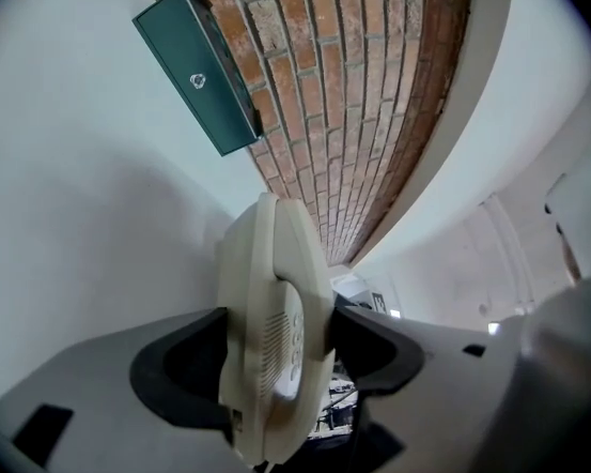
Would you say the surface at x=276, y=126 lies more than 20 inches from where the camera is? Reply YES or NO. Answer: NO.
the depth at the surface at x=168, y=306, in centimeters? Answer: 10.1 centimeters.
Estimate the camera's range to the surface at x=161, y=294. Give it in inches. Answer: 3.9 inches.
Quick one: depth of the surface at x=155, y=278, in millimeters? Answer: 96 millimeters.
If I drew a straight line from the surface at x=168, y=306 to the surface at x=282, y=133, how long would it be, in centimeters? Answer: 46.7 centimeters.
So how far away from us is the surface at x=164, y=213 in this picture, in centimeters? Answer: 11.5 centimeters.
